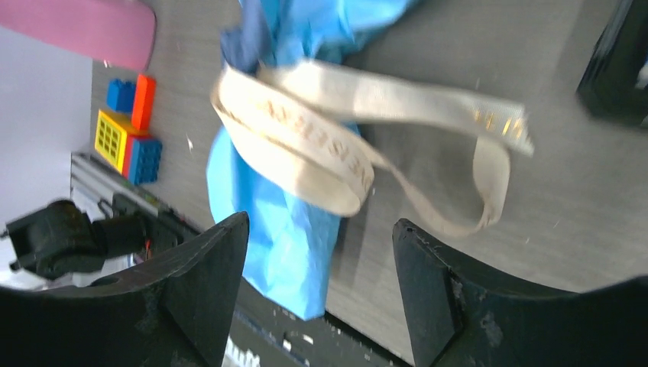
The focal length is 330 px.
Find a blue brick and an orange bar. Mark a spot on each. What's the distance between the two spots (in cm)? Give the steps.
Blue brick: at (120, 99), depth ≈ 47.5 cm
Orange bar: at (144, 89), depth ≈ 46.3 cm
Difference in the image plane ≈ 4.3 cm
Depth difference = 47.5 - 46.3 = 1.2 cm
Distance = √(difference in the image plane² + depth difference²) = √(4.3² + 1.2²) = 4.5 cm
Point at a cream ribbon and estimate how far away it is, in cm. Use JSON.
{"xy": [282, 108], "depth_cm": 20.2}
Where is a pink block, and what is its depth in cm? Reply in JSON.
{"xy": [102, 28], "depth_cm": 41.5}
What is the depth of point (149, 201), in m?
0.507
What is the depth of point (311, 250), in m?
0.241
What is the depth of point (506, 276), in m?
0.080
